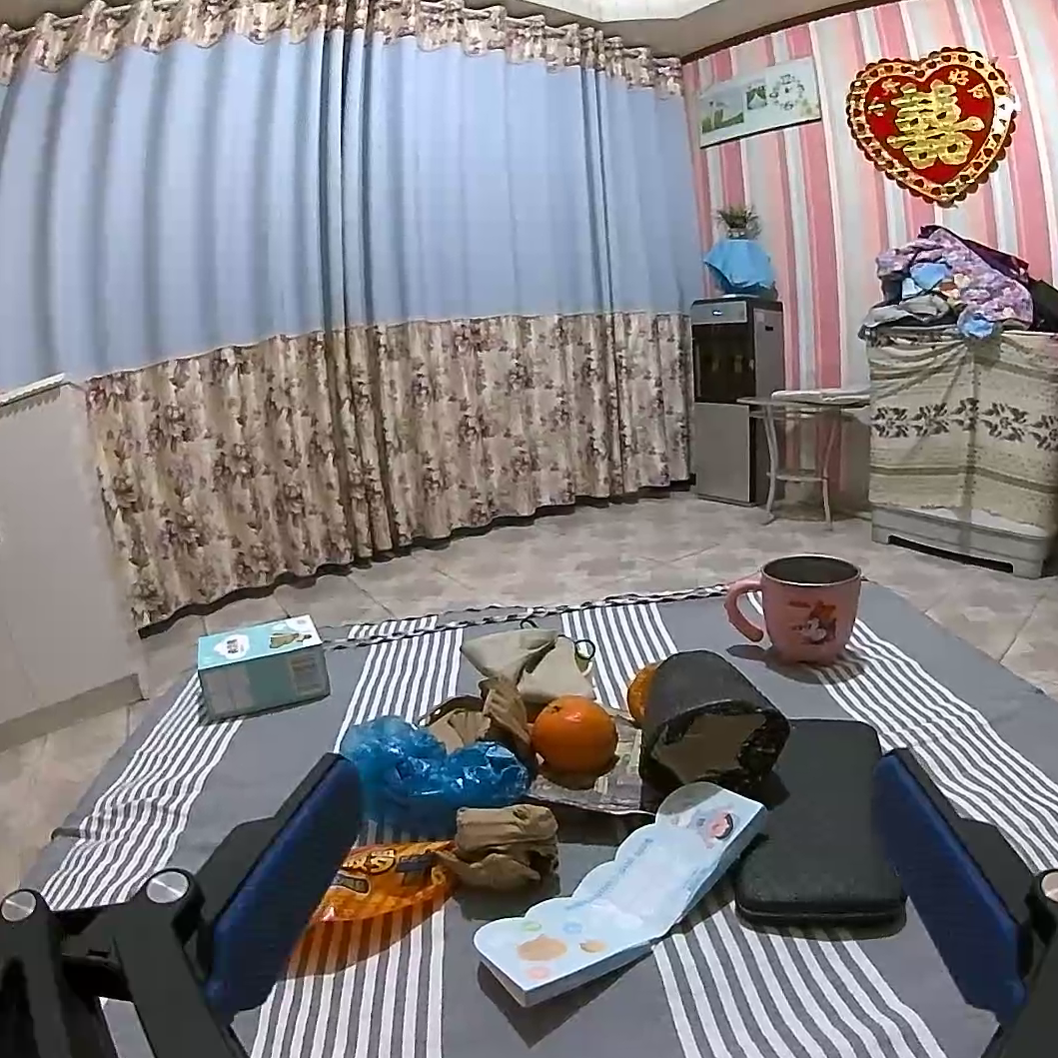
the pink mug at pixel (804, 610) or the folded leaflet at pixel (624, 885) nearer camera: The folded leaflet.
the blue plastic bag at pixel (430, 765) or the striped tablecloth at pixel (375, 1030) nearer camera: The striped tablecloth.
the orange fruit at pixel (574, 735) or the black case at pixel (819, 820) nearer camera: The black case.
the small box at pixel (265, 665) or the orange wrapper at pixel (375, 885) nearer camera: The orange wrapper.
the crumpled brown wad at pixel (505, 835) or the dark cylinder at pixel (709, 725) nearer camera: The crumpled brown wad.
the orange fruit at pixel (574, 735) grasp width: 4.8 centimeters.
